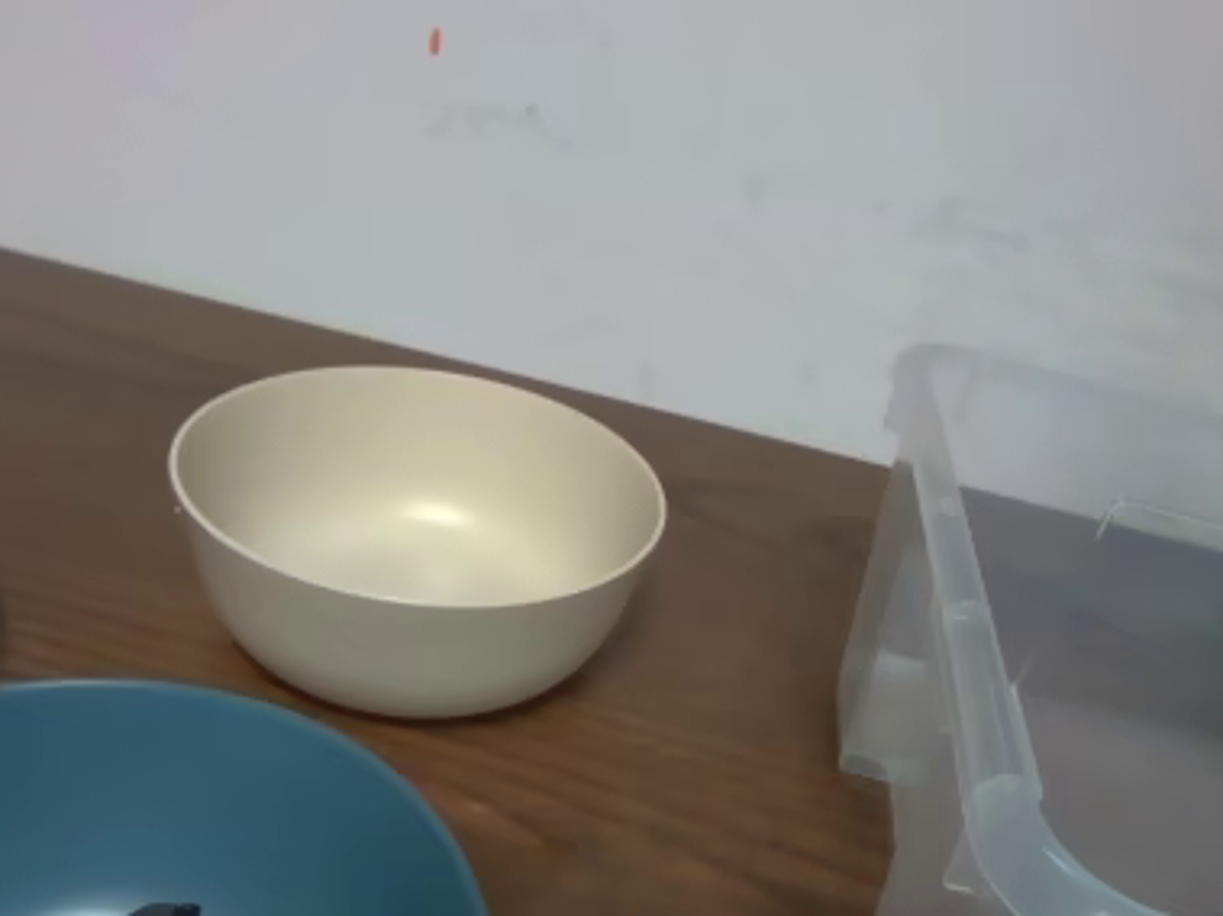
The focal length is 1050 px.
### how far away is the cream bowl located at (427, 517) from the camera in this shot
43.9 cm.

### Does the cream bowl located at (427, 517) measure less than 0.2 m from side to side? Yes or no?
Yes.

